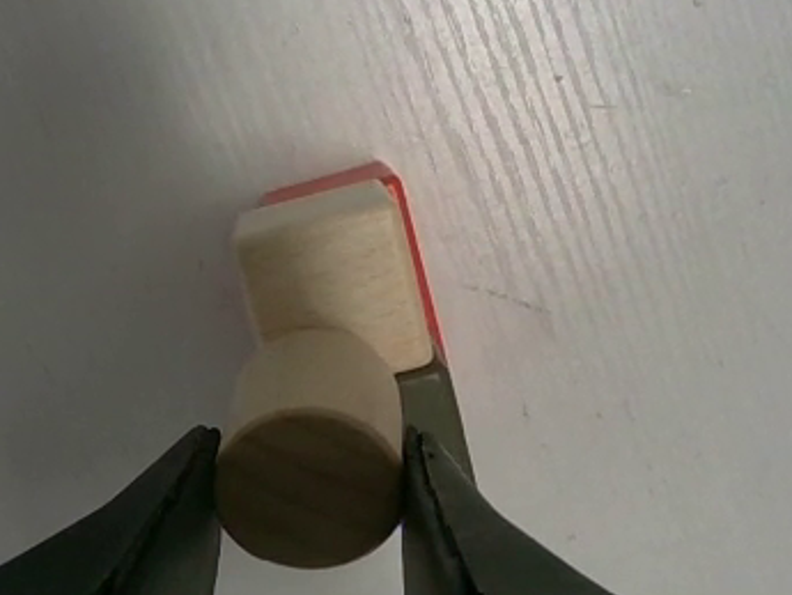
The gap between the jaw tips and the pale beige wooden cube at 322,256 is about 3 cm.
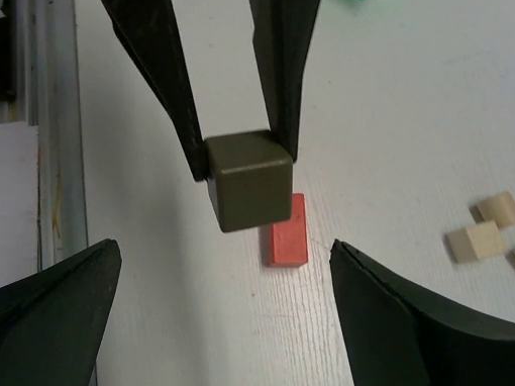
The gap between the jaw tips and the pale beige cube at 480,240 is about 28 cm.
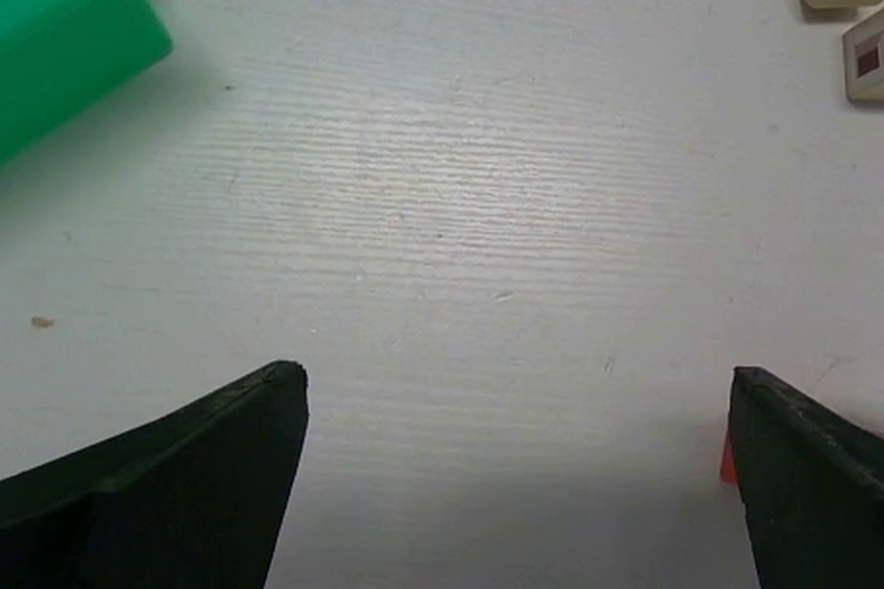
The gap between the jaw tips and the green plastic bin at 45,20 is about 15 cm.
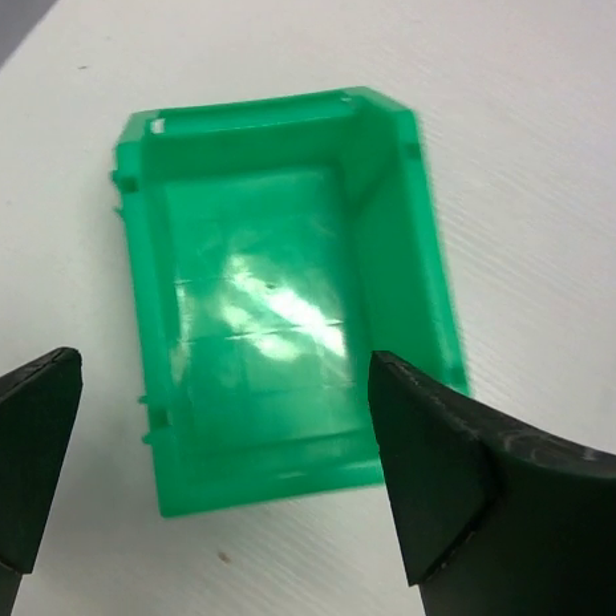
The gap between the jaw tips and the green plastic bin at 279,218 is about 15 cm.
